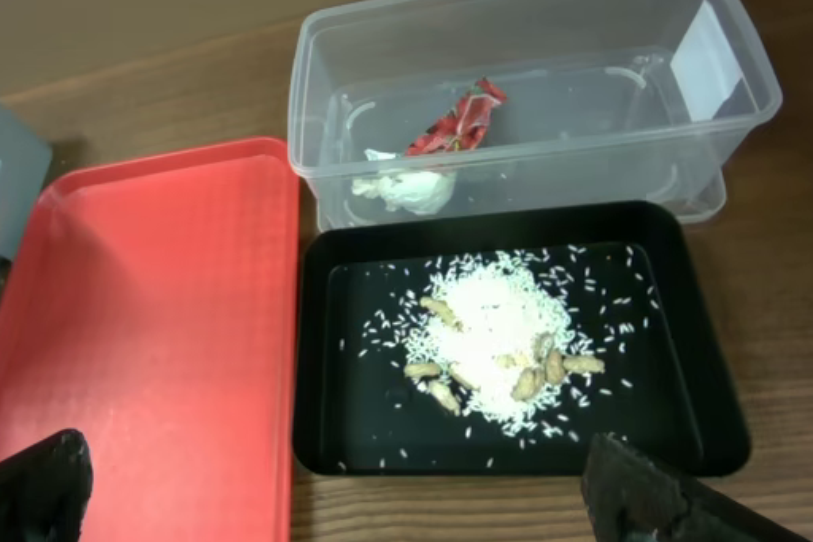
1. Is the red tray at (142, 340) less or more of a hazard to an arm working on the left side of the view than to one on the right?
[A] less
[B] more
[B] more
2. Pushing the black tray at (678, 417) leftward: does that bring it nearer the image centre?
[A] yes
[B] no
[A] yes
